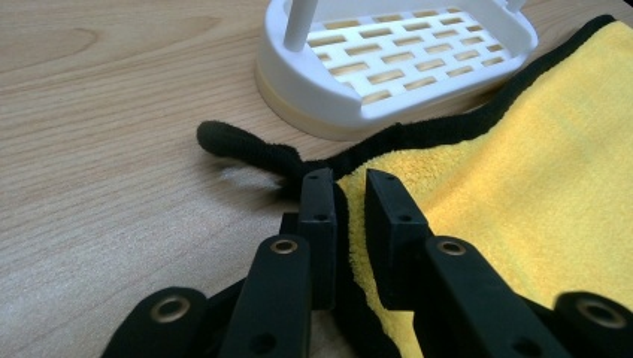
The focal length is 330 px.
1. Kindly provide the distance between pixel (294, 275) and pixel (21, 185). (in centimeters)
8.8 cm
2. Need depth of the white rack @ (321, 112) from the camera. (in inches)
4.8 in
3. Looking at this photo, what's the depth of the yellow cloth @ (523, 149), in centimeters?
15.9 cm
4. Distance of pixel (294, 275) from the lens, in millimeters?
60 mm
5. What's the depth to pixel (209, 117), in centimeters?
12.3 cm
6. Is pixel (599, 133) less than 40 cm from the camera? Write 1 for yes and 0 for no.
1
